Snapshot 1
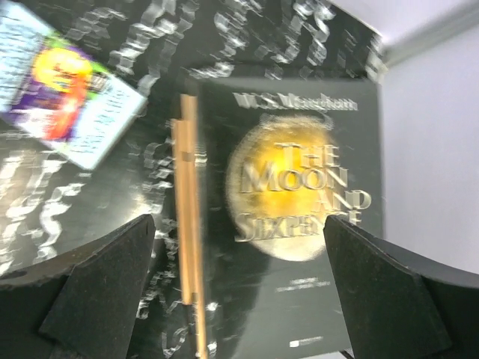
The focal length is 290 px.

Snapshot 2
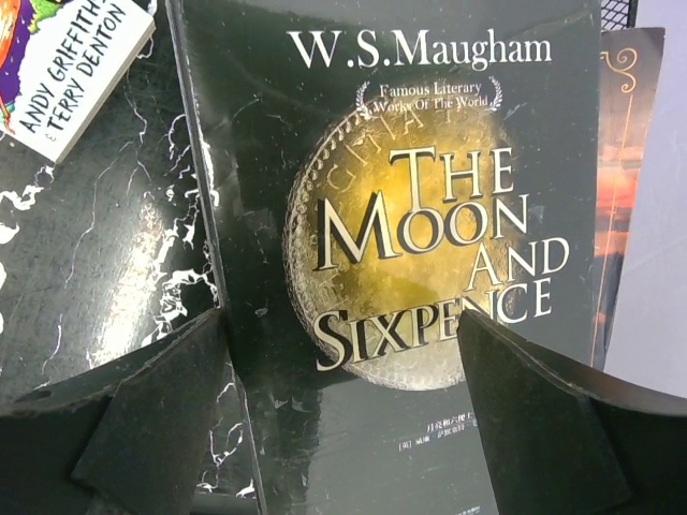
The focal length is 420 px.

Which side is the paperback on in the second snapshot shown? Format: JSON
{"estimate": "right"}
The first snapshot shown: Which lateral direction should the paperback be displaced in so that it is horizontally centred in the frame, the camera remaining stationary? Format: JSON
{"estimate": "right"}
